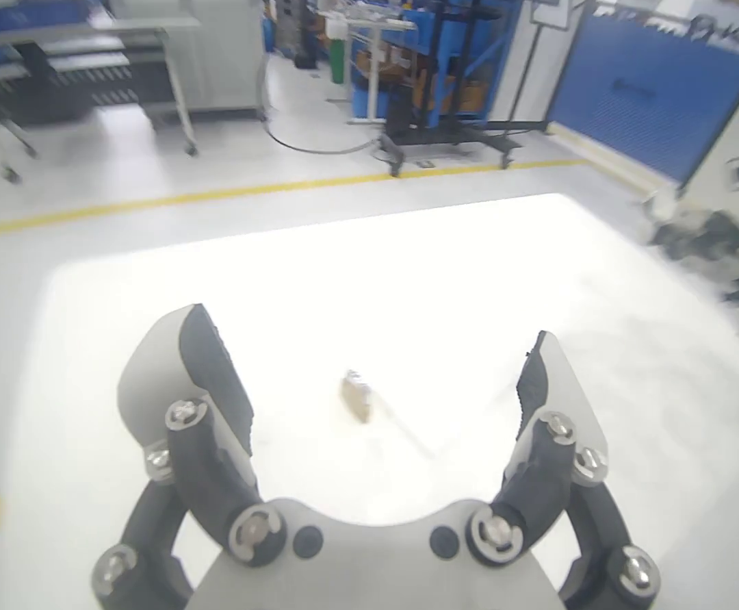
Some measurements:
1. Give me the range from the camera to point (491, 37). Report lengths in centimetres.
253.3 centimetres
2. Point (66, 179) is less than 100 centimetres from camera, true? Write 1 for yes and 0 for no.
0
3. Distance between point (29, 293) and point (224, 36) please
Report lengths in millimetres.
2325 millimetres
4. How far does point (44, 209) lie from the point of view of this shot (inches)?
71.4 inches
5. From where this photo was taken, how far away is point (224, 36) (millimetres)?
2500 millimetres
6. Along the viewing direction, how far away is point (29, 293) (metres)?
1.382 metres
